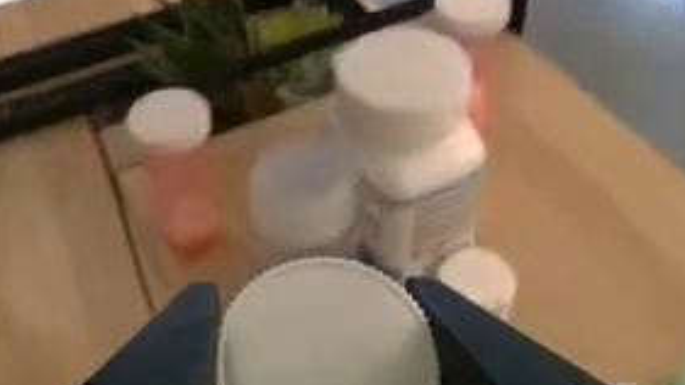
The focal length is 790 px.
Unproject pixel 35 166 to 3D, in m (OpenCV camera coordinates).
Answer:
(-0.215, -0.018, 0.530)

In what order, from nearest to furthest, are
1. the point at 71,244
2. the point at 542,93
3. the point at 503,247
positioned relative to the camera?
the point at 503,247, the point at 542,93, the point at 71,244

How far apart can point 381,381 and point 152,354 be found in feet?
0.086

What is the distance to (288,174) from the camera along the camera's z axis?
0.237 m

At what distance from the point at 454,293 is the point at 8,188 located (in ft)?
1.581

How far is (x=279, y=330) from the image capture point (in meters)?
0.092

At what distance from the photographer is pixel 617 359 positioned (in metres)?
0.267

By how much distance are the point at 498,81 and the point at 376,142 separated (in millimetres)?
142

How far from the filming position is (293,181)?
0.773 feet

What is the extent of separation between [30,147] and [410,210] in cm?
39.0

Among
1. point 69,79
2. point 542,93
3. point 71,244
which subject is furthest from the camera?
point 69,79

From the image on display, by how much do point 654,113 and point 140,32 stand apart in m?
1.492

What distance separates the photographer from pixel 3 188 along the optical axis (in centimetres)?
51.8

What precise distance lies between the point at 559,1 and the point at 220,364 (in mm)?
2190

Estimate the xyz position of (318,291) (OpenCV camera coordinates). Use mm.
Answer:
(-3, 12, 96)

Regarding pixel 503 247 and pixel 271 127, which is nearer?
pixel 503 247

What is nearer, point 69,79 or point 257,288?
point 257,288

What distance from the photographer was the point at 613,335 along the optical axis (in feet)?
0.893

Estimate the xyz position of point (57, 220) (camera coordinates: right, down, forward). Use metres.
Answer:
(-0.187, 0.018, 0.497)

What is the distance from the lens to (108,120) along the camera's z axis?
1.845ft

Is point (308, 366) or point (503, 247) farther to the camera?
point (503, 247)

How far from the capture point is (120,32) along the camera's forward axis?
0.607 m

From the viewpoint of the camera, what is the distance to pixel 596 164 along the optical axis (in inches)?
12.74
